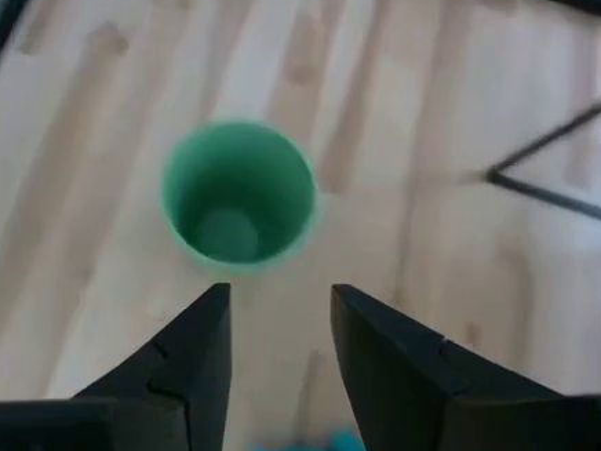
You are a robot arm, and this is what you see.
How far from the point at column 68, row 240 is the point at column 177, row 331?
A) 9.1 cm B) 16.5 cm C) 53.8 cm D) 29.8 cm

D)

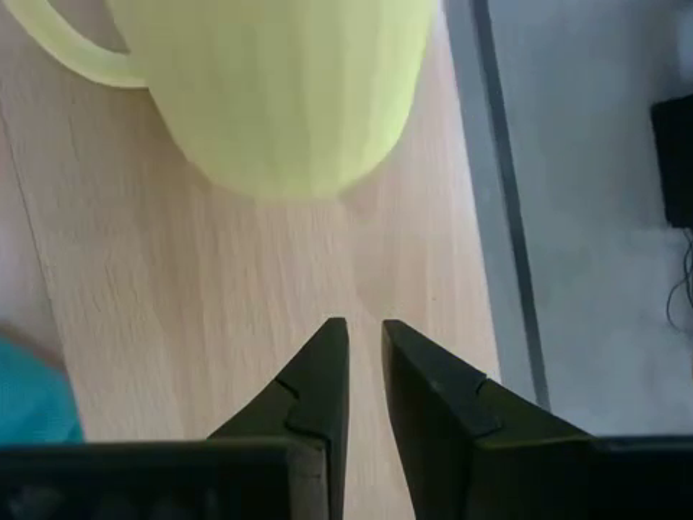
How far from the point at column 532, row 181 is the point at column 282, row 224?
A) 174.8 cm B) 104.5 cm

A)

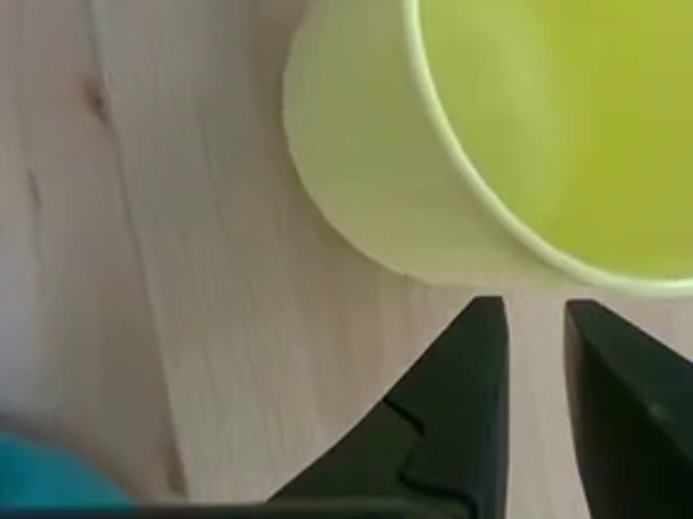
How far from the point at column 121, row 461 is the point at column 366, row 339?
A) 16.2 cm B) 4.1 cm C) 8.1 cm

A)

